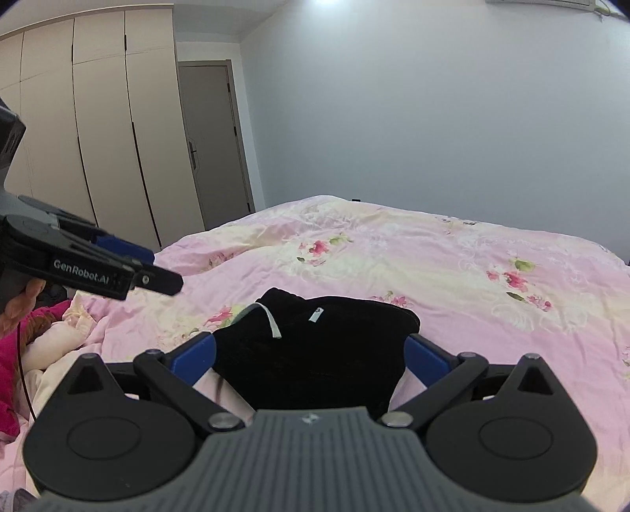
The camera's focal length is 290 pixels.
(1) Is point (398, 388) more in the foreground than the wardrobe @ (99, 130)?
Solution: yep
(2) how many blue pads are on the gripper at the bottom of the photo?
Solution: there are two blue pads.
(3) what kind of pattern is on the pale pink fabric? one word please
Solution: floral
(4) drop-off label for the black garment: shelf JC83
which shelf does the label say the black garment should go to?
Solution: it should go to shelf JC83.
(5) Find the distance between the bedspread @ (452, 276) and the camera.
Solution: 0.65 m from the camera.
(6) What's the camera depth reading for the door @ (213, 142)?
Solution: Depth: 2.78 m.
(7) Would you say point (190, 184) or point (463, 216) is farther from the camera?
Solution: The farther one is point (190, 184).
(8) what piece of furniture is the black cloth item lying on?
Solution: it's lying on the bed.
